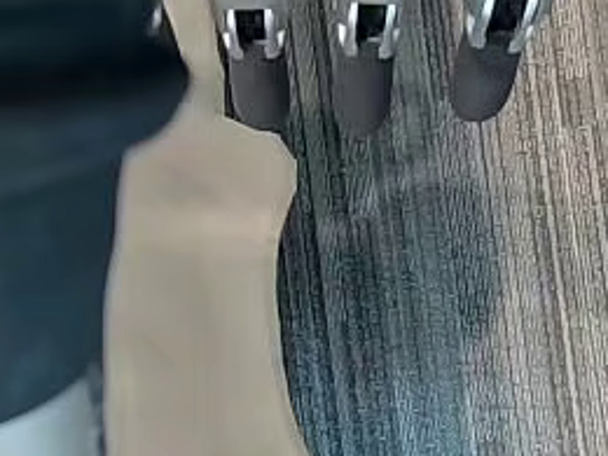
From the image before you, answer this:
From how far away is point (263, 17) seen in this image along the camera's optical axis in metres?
0.139

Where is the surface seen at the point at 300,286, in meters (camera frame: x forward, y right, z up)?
(0.680, -0.003, -0.057)

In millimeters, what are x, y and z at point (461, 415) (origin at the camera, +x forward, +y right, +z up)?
(615, 140, -166)

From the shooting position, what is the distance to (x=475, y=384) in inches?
24.10

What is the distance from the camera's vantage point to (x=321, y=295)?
671 millimetres

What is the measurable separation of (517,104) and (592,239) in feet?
0.430

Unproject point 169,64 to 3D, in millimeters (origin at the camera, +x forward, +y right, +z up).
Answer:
(61, -11, 14)

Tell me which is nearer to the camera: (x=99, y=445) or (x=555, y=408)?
(x=99, y=445)

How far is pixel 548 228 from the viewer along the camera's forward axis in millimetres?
595

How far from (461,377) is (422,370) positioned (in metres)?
0.036

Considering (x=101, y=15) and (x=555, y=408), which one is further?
(x=555, y=408)

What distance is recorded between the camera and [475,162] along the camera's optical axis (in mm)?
621

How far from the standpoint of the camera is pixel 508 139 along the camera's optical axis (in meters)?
0.611

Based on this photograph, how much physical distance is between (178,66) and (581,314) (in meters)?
0.579

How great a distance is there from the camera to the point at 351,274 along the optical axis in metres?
0.660

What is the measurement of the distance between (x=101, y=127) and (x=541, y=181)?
0.586m

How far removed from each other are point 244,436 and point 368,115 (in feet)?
0.754

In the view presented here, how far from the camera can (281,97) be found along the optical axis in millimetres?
162

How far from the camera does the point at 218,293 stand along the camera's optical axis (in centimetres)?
36.8

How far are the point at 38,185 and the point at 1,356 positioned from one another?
1.4 centimetres
